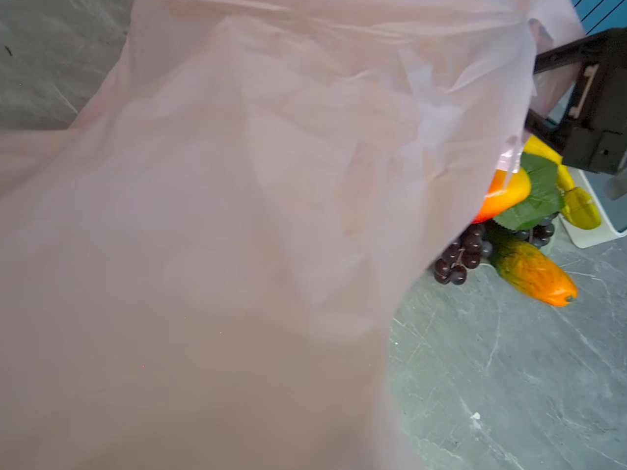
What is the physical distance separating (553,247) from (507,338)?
0.173 meters

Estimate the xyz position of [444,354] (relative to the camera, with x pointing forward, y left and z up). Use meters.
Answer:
(0.381, -0.161, -0.137)

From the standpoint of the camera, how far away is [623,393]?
0.423 meters

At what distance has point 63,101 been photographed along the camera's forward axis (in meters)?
0.374

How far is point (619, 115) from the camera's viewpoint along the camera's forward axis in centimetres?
16.2

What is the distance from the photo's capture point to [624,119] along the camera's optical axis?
16.0 cm

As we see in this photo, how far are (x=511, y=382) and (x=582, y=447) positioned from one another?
0.130 metres

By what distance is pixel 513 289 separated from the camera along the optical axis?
0.431 m

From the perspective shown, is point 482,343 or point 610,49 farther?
point 482,343

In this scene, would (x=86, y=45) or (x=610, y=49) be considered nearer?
(x=610, y=49)

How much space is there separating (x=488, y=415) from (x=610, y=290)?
307mm

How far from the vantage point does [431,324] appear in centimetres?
38.9

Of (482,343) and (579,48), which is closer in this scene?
(579,48)

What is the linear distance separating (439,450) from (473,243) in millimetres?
221

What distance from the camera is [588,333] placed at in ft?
1.442

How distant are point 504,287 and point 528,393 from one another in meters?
0.131

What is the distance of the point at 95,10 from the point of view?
41.5 centimetres

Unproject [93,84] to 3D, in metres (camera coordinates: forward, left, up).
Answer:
(0.388, 0.231, 0.149)

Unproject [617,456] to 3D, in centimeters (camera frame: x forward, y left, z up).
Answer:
(39.1, -41.3, -28.2)

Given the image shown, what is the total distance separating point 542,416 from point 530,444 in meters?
0.039

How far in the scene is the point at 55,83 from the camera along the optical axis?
1.242 ft
